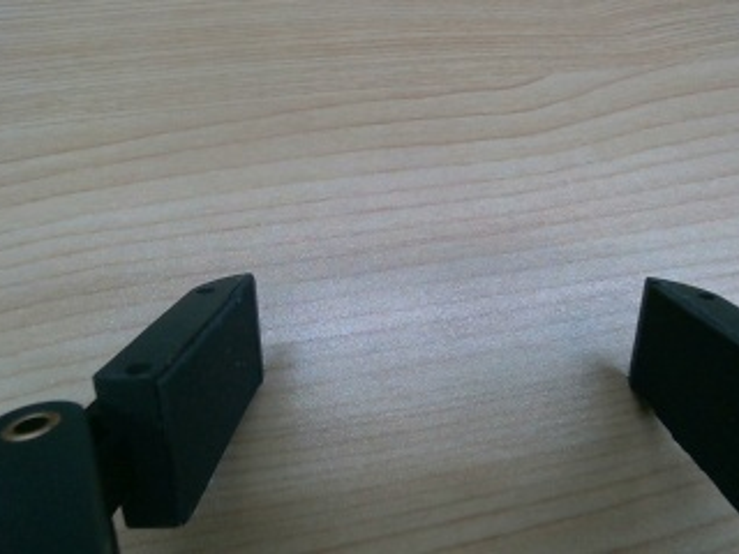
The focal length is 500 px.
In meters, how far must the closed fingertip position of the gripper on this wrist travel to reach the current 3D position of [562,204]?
0.04

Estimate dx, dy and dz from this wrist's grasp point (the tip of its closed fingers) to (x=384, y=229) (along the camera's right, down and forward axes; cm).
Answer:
(-1.3, -1.9, 1.1)

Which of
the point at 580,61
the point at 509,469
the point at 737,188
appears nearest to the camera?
the point at 509,469

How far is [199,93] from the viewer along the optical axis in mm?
148

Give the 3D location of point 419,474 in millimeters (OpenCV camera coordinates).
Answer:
(10, 38, 97)

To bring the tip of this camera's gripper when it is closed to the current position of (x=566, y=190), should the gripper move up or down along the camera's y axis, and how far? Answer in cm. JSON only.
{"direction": "up", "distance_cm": 3.0}

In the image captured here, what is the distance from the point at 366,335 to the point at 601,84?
104 mm

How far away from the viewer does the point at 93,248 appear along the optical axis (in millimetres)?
125

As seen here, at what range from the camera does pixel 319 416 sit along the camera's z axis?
4.07 inches

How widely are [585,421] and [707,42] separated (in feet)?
0.43

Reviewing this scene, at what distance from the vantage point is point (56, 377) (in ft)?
0.36

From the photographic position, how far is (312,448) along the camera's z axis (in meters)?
0.10

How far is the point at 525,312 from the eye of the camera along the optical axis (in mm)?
112

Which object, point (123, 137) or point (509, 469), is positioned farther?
point (123, 137)

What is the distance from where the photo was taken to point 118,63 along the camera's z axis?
0.15m

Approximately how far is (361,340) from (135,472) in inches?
2.12

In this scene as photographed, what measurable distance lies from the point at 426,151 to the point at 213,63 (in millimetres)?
72

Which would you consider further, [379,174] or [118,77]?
[118,77]

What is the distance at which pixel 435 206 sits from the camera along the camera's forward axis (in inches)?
4.97

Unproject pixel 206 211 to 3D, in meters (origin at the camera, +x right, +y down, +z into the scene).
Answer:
(-0.041, -0.017, 0.129)

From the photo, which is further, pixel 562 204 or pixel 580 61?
pixel 580 61

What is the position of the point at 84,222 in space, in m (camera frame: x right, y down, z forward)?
(-0.071, -0.014, 0.129)

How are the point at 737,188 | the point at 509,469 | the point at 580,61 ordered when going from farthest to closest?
the point at 580,61 > the point at 737,188 > the point at 509,469

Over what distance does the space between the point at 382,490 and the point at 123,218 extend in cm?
9.1

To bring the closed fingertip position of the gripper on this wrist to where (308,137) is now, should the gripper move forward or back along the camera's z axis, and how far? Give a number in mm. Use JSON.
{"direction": "forward", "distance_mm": 26}

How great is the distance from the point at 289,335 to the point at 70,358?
4.7 cm

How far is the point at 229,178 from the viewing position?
13.3cm
